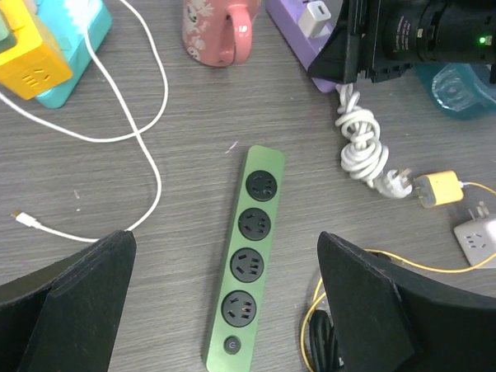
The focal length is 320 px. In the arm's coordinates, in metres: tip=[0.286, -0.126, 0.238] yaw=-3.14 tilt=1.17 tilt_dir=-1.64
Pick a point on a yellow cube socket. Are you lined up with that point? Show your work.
Yellow cube socket: at (31, 68)
Going straight down, the gripper lands at: (191, 272)
Offset right in the image ≈ -0.164 m
Offset up in the image ≈ 0.182 m
Image right, in the arm's axes = (cos(yaw), sin(yaw)) = (cos(-3.14), sin(-3.14)) = (-1.000, -0.002)
Image up, in the arm's axes = (-sin(yaw), cos(yaw)) = (0.002, -1.000)
Move = offset right × image right + offset up × image up = -0.164 × (-1.000, -0.002) + 0.182 × (0.002, -1.000) = (0.164, -0.182) m
Target = tip + move = (0.286, -0.126) + (0.164, -0.182) = (0.450, -0.308) m
Length of the move = √(0.164² + (-0.182)²) = 0.245 m
Lined up (within 0.02 m)? 0.245 ≥ 0.02, so no
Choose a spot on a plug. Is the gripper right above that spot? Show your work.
Plug: at (438, 189)
Going straight down, the gripper lands at: (191, 272)
Offset right in the image ≈ 0.306 m
Offset up in the image ≈ 0.104 m
Image right, in the arm's axes = (cos(yaw), sin(yaw)) = (cos(-3.14), sin(-3.14)) = (-1.000, -0.002)
Image up, in the arm's axes = (-sin(yaw), cos(yaw)) = (0.002, -1.000)
Move = offset right × image right + offset up × image up = 0.306 × (-1.000, -0.002) + 0.104 × (0.002, -1.000) = (-0.306, -0.105) m
Target = tip + move = (0.286, -0.126) + (-0.306, -0.105) = (-0.020, -0.231) m
Length of the move = √((-0.306)² + (-0.105)²) = 0.324 m
Lined up (within 0.02 m)? 0.324 ≥ 0.02, so no
